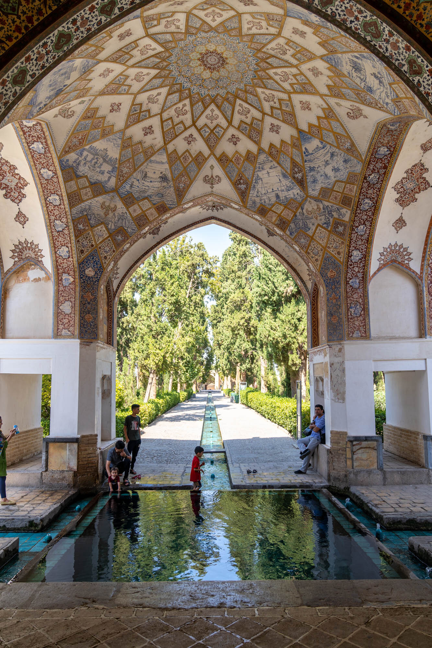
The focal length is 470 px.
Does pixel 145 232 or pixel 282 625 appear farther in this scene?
pixel 145 232

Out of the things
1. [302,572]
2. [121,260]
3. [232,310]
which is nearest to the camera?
[302,572]

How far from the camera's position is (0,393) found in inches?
290

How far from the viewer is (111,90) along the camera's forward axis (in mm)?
6043

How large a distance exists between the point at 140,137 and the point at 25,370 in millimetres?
3888

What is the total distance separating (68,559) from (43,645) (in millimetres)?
1765

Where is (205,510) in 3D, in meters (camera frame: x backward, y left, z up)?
(-5.71, 0.13, -2.25)

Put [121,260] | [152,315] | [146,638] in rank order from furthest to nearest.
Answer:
[152,315] > [121,260] > [146,638]

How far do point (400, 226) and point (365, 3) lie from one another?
14.1 ft

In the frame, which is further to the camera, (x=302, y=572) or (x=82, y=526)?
(x=82, y=526)

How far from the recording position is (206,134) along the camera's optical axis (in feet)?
23.9

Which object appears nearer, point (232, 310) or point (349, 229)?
point (349, 229)

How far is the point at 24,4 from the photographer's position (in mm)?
3199

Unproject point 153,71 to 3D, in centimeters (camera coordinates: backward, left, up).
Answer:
(-605, 79, 323)

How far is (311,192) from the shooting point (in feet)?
24.2

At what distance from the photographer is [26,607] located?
3.04m

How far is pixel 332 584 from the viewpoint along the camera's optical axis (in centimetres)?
334

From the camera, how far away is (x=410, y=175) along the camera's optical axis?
6668 millimetres

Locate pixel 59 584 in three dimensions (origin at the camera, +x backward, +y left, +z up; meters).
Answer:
(-3.40, 1.12, -1.87)

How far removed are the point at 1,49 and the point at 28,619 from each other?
144 inches

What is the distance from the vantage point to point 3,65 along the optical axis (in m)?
3.17

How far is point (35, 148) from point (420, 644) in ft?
21.2

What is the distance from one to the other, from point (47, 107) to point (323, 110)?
11.5 feet
